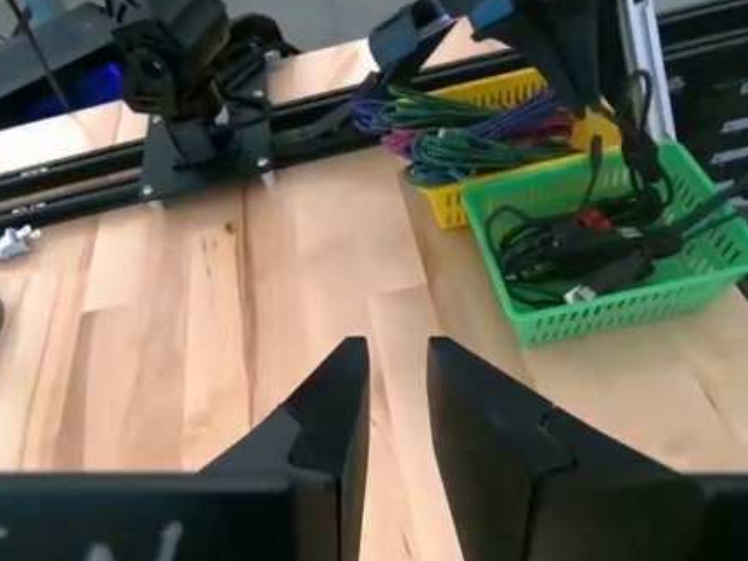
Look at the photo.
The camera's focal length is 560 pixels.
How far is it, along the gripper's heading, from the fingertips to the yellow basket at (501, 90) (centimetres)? 38.4 centimetres
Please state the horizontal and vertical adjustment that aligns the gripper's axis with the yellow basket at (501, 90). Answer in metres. right by 0.113 metres, then up by 0.036 metres
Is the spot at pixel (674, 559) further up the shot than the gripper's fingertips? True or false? false
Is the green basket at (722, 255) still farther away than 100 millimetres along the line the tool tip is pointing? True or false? true
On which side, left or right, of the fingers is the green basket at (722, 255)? right
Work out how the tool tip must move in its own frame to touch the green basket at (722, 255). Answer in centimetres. right by 21.3 centimetres, then down by 5.1 centimetres, then forward by 22.0 centimetres
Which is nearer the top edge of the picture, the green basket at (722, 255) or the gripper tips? the green basket at (722, 255)
